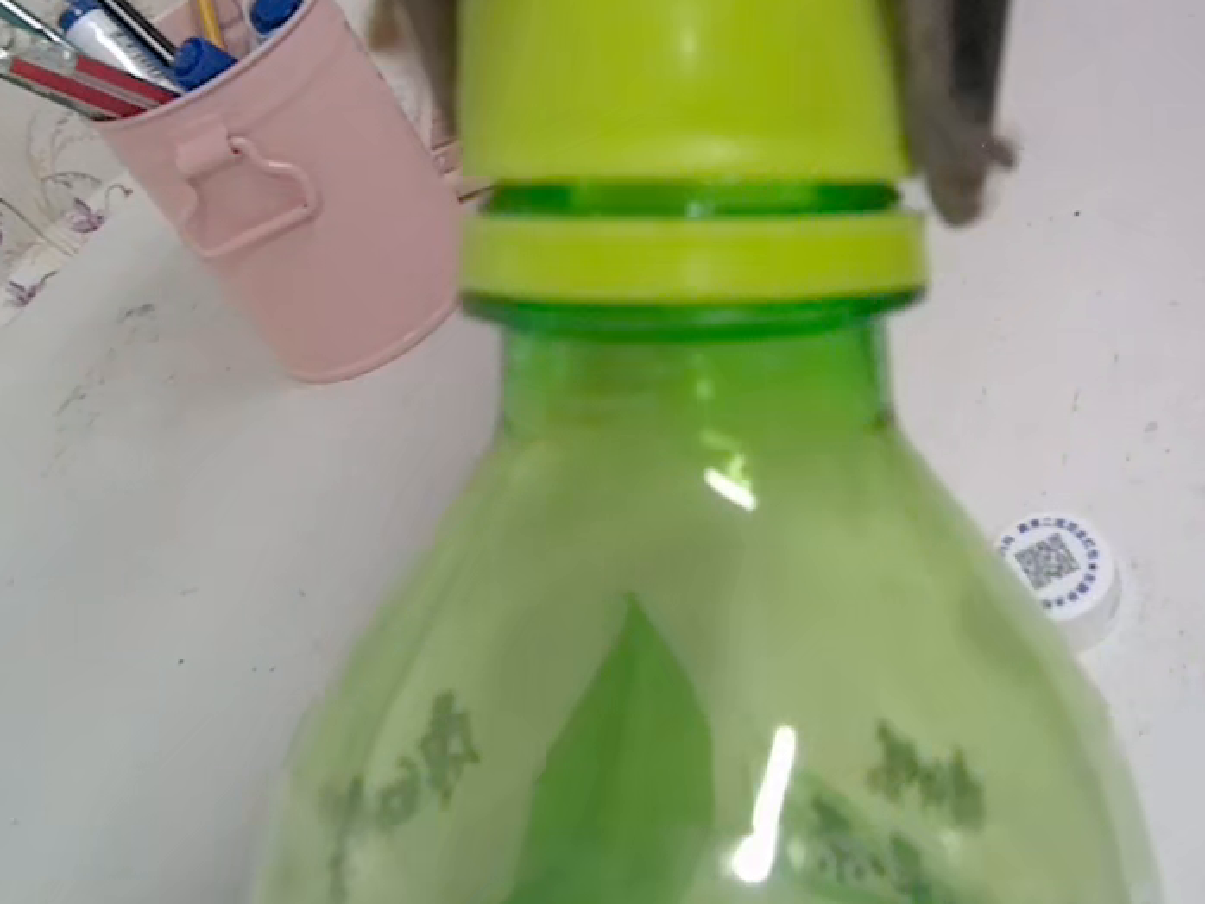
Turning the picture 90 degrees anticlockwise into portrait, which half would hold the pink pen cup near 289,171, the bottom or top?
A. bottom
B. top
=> A
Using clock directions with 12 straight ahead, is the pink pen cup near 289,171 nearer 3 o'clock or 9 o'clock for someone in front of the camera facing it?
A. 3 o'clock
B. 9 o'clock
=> A
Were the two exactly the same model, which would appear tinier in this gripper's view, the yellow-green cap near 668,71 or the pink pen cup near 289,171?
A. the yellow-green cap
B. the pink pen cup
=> B
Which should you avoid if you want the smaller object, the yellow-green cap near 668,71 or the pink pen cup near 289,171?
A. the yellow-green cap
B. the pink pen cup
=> B
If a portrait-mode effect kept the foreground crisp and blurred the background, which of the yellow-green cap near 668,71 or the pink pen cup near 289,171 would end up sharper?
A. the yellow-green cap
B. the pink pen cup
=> A
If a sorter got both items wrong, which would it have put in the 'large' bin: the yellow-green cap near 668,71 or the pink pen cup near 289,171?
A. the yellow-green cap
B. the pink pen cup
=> A
